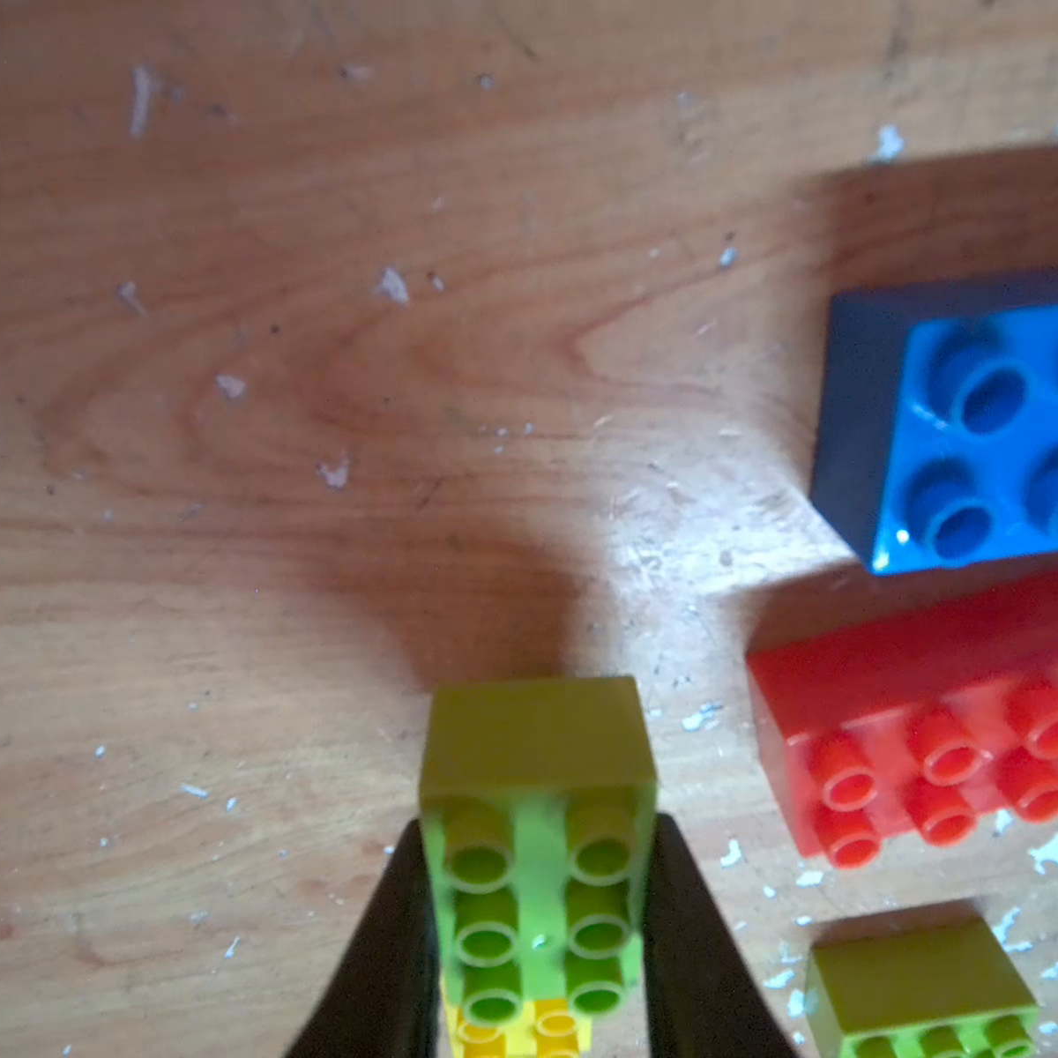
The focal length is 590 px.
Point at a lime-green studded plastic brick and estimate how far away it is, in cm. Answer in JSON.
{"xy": [540, 762], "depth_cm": 8.1}
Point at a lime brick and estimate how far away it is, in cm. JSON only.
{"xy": [927, 994], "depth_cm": 14.9}
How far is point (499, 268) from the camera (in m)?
0.077
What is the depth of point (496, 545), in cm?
9.6
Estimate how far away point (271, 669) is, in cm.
10.4
